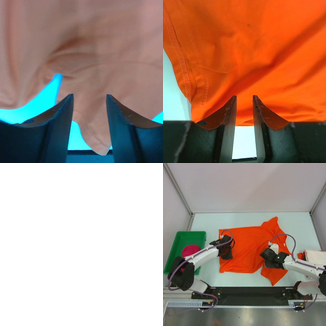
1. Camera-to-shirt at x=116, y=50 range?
Along the camera's viewing axis, the shirt at x=116, y=50 is 18.5 centimeters out.
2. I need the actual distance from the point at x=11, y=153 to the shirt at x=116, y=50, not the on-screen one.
The real-world distance between the point at x=11, y=153 and the shirt at x=116, y=50 is approximately 17.3 centimeters.
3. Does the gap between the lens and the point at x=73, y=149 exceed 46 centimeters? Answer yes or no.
no
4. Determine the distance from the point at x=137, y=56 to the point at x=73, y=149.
The point at x=137, y=56 and the point at x=73, y=149 sit about 20.3 centimeters from each other.
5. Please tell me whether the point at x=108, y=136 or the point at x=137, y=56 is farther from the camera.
Between the point at x=108, y=136 and the point at x=137, y=56, the more distant from the lens is the point at x=108, y=136.
